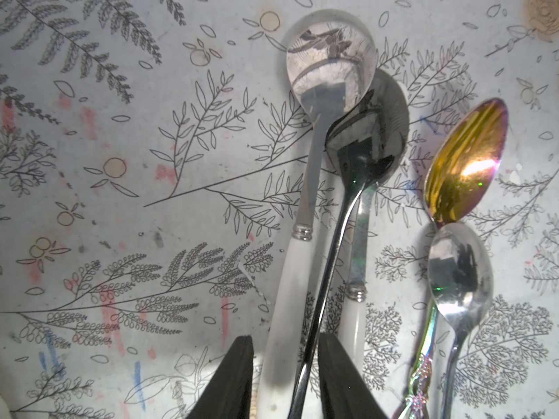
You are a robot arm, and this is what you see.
Is the point at (54, 166) at a shallower depth than the point at (530, 16)? True or false?
Answer: true
Measure the straight-line distance from the point at (373, 163) to the point at (359, 343). In cm, please. Leave out the unit.
Answer: 7.5
Depth to the point at (99, 245), please. In cm, please. Leave out the unit.
Answer: 9.9
What's the distance to the point at (373, 163) from the camera position in cm? Leave out the unit.
Answer: 9.9
Tell me the distance from the camera to the point at (146, 31). In cm, please. Leave out the unit.
Answer: 9.6
Work out how far the point at (146, 31) is from the point at (530, 16). In cm, please. Leave out the unit.
Answer: 18.3
How far back from the lens is the point at (359, 343) in cm? Leave out the unit.
Answer: 10.6
